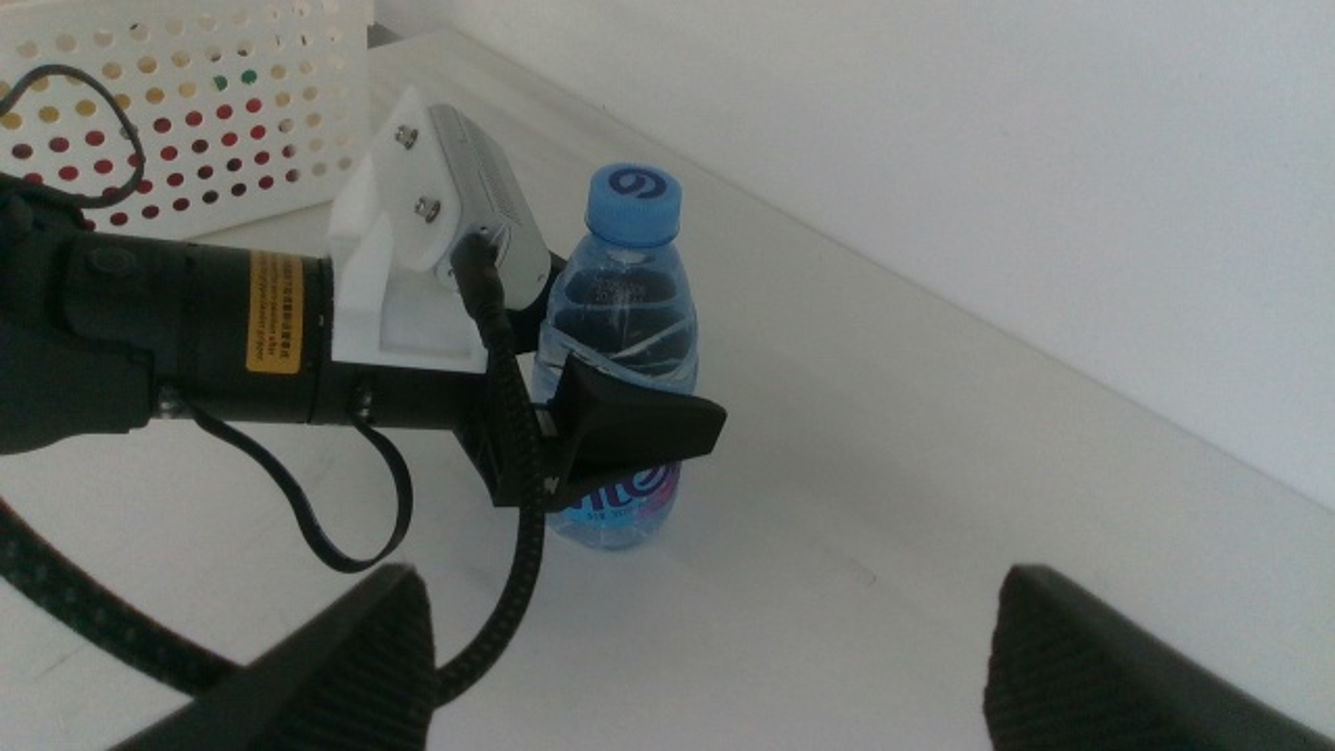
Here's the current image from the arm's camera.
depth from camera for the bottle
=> 32.1 centimetres.
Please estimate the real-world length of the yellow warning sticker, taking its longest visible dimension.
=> 3.7 centimetres.
